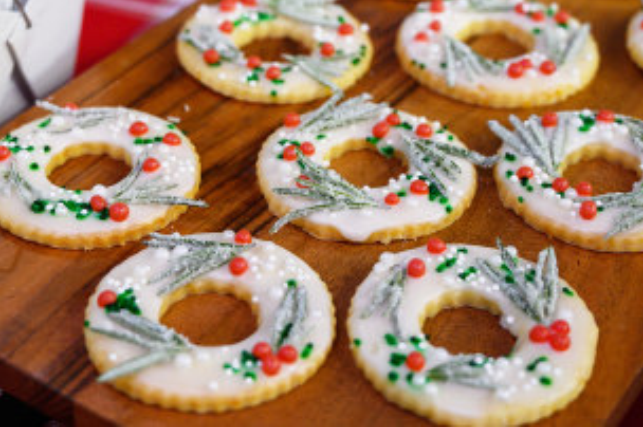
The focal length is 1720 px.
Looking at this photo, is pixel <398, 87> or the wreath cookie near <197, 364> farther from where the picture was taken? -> pixel <398, 87>
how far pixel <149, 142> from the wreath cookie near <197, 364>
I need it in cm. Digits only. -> 10.8
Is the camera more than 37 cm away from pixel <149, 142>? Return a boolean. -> True
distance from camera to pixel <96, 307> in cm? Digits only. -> 51.9
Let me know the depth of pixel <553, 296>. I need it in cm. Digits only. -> 52.9
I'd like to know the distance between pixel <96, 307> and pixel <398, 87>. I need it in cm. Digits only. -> 17.6
